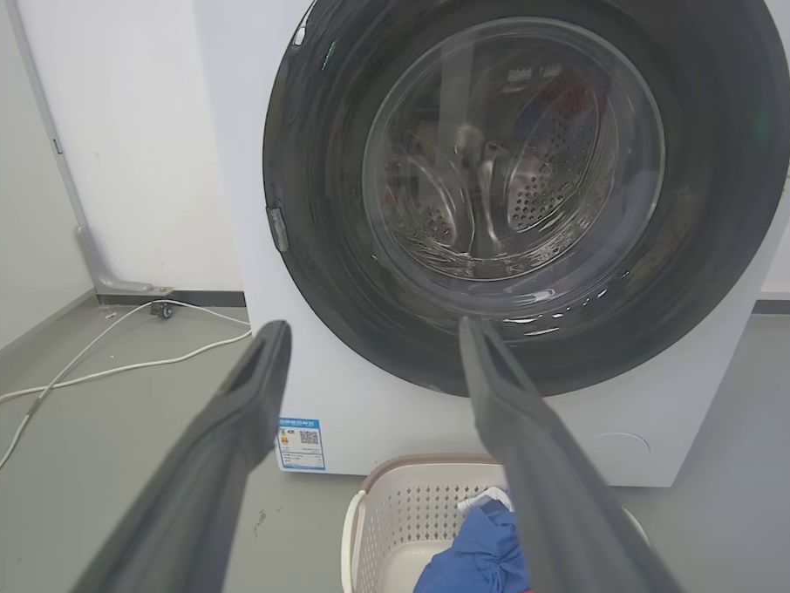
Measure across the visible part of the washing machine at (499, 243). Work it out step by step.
Real size ≈ 60.2 cm
Edge pixels: (235, 243), (776, 243)
Size in the image = 776 − 235 = 541 px
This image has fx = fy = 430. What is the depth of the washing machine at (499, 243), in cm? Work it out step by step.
Depth = focal length × real size ÷ size in the image = 430 × 60.2 ÷ 541 = 47.8 cm
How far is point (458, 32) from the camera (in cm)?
38.5
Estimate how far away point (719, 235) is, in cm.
41.2
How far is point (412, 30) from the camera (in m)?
0.377
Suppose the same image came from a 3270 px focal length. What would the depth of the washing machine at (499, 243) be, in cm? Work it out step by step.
Depth = focal length × real size ÷ size in the image = 3270 × 60.2 ÷ 541 = 363.9 cm
